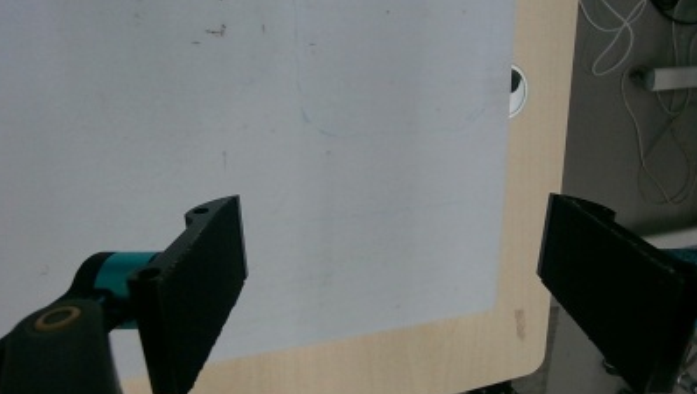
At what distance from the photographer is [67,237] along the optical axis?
0.29m

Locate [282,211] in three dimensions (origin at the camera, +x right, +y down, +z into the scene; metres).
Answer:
(-0.056, 0.012, 0.329)

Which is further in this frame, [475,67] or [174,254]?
[475,67]

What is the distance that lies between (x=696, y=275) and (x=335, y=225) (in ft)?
0.95

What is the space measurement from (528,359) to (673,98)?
1.30 m

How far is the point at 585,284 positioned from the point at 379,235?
27.1 cm

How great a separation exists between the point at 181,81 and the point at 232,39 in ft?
0.16

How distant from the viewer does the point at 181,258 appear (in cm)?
7.1

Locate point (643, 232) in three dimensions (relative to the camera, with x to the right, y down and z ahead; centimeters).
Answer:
(107.0, 12.7, 136.2)

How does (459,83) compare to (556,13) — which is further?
(556,13)

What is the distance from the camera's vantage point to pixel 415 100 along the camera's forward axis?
339mm

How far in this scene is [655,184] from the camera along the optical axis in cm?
132.6

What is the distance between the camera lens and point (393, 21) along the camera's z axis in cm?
31.8

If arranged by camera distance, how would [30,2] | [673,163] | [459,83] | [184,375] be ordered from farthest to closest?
1. [673,163]
2. [459,83]
3. [30,2]
4. [184,375]

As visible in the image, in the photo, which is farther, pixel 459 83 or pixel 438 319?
pixel 438 319

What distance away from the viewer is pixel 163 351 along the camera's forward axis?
0.07m

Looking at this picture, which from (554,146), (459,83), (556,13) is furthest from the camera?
(554,146)

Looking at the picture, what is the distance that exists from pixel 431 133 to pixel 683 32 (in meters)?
1.42

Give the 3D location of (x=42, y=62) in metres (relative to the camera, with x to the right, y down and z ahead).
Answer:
(-0.210, -0.093, 0.260)

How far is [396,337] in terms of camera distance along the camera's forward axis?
0.41 meters

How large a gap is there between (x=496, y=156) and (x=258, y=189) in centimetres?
23.1

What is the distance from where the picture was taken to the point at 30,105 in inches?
10.39

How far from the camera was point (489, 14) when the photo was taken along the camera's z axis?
0.34 meters
